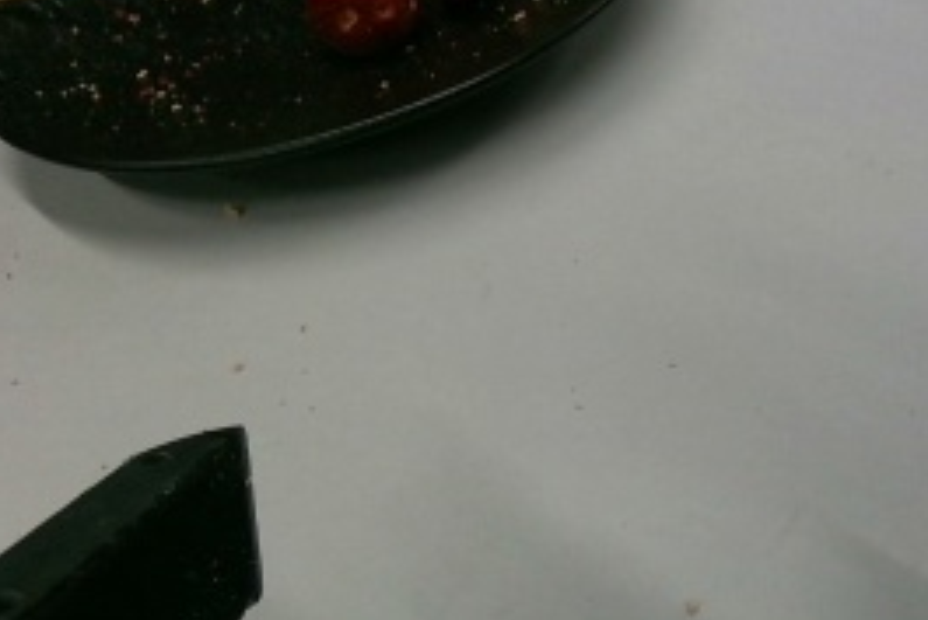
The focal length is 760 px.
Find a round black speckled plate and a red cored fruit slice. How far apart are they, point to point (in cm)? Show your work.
Round black speckled plate: at (152, 71), depth ≈ 21.7 cm
Red cored fruit slice: at (369, 29), depth ≈ 20.1 cm
Difference in the image plane ≈ 6.7 cm
Depth difference = 21.7 - 20.1 = 1.6 cm
Total distance = √(difference in the image plane² + depth difference²) = √(6.7² + 1.6²) = 6.9 cm
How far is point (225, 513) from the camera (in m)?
0.08
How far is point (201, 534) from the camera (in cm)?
7.6
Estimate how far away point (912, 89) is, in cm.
18.1
